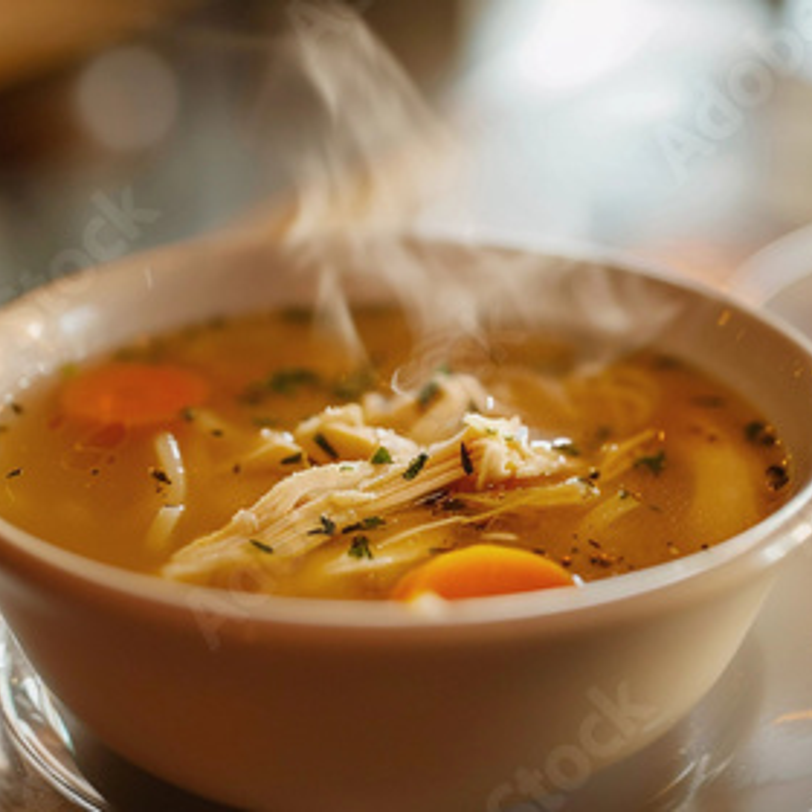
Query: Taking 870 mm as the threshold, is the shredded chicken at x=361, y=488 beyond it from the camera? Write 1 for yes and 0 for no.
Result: 0
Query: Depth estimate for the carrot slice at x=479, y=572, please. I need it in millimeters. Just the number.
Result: 332
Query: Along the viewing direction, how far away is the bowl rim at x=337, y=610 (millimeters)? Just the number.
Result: 284
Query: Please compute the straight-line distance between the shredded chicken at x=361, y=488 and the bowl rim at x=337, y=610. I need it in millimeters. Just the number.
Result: 83
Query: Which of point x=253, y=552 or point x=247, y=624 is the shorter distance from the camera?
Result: point x=247, y=624
